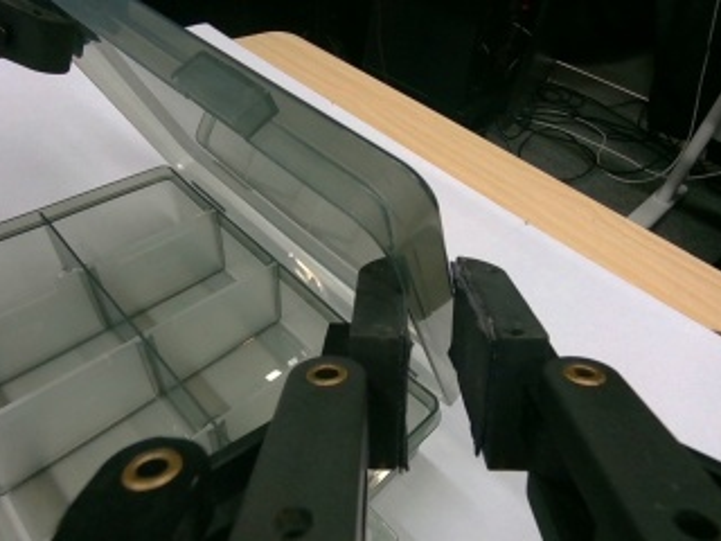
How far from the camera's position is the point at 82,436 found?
0.199 metres

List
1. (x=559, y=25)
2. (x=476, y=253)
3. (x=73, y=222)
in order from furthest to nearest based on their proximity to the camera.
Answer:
(x=559, y=25) → (x=476, y=253) → (x=73, y=222)

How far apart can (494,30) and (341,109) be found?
1313 millimetres

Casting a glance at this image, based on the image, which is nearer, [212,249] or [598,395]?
[598,395]

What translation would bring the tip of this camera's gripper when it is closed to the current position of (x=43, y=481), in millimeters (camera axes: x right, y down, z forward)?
(-134, 73, 79)

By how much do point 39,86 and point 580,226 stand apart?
1.424 ft

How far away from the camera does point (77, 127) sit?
360 millimetres

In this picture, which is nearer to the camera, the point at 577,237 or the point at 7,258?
the point at 7,258

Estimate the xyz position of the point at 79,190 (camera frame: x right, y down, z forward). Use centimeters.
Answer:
(-17.4, -5.0, 31.2)

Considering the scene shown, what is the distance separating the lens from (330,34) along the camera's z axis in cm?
151.1

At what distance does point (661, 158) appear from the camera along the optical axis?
5.546 feet

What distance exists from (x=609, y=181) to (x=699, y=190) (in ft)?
1.059

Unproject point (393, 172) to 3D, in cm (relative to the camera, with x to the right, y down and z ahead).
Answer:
(0.6, -1.8, 8.9)

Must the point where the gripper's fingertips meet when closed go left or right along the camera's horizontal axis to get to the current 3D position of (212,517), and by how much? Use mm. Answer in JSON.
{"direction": "left", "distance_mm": 33}

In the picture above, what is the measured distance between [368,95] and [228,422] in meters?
0.385

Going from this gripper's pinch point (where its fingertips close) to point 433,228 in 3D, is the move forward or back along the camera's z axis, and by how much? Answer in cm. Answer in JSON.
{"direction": "back", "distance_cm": 2.0}

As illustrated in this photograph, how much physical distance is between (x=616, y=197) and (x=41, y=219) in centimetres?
160.2

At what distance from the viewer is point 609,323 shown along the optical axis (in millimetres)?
269

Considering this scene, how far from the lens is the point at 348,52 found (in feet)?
5.262

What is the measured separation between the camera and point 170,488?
0.176ft

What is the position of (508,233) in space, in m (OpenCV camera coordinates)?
(0.098, -0.025, 0.319)

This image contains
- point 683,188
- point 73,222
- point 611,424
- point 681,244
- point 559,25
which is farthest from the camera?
point 559,25

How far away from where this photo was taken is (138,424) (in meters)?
0.209

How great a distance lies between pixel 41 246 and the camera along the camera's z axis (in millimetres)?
244

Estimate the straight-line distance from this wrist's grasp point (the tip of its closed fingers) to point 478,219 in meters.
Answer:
0.228

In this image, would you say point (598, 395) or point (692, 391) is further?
point (692, 391)

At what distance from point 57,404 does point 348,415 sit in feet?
0.536
